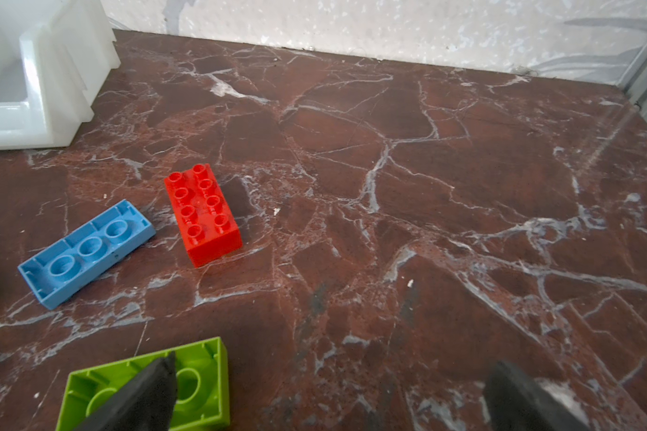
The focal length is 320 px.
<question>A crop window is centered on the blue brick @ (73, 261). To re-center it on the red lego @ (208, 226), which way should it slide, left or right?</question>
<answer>Right</answer>
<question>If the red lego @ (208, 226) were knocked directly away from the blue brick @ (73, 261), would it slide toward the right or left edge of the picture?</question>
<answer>Right</answer>
